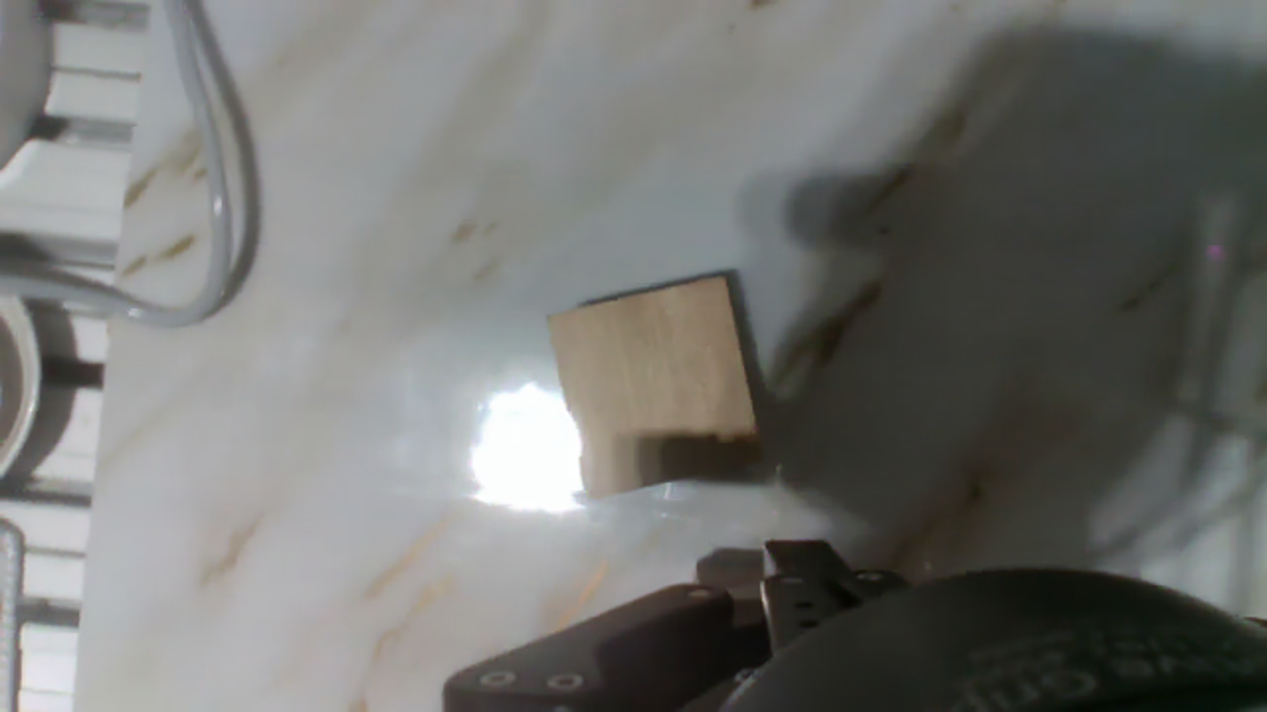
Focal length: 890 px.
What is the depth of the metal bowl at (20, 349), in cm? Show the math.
Physical size ≈ 5.3 cm
Edge pixels: (20, 301), (20, 449)
Apparent size = 449 - 301 = 148 px
Depth = focal length · physical size / apparent size = 890 · 5.3 / 148 = 31.9 cm
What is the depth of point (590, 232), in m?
0.341
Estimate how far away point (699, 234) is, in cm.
34.1
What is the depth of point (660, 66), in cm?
34.1
